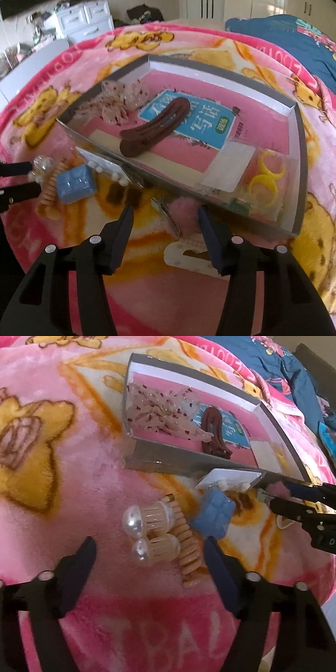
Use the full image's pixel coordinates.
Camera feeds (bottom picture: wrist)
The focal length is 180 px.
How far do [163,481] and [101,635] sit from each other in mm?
140

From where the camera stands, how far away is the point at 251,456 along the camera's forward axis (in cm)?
25.5

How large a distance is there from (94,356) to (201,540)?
0.366 m

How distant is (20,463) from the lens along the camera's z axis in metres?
0.117

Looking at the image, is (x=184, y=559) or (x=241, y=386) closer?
(x=184, y=559)

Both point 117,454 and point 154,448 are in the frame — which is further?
point 117,454

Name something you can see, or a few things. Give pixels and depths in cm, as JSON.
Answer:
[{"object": "orange spiral coil", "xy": [186, 543], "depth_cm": 13.7}, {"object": "blue cube", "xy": [214, 513], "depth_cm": 15.0}]

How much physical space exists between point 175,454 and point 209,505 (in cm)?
5.1

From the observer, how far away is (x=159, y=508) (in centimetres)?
12.8

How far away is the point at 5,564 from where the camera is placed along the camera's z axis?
88 mm

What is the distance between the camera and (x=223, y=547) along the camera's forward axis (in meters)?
0.166

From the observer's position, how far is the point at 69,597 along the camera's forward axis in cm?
6.6

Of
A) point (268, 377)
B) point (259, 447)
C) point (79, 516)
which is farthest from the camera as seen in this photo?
point (268, 377)

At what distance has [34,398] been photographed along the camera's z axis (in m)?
0.158

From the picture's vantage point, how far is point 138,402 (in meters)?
0.162

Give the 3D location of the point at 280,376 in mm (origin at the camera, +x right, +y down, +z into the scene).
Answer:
(476, -494, 499)

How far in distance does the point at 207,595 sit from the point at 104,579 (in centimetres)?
8.4

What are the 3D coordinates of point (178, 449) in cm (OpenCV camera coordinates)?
(0.9, -4.4, 14.5)
